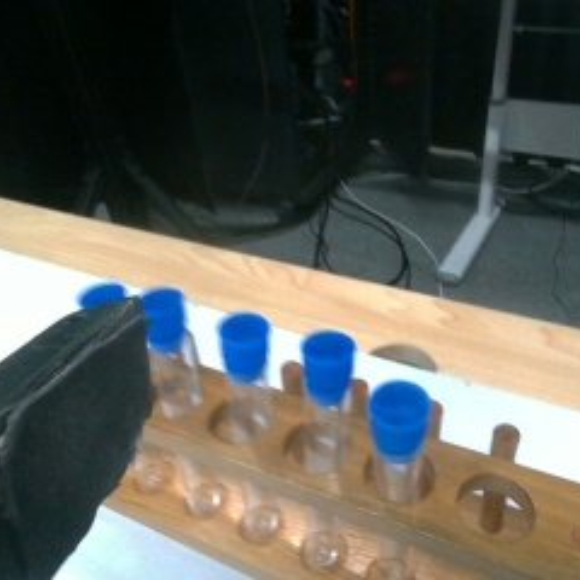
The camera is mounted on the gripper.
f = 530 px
With the gripper opened to 1 in, will the blue cap at [399, 402] fit between the fingers? -> Yes
Give me the depth of the wooden stand. Use inches. A rough figure will do. Leave out the unit. -> 9
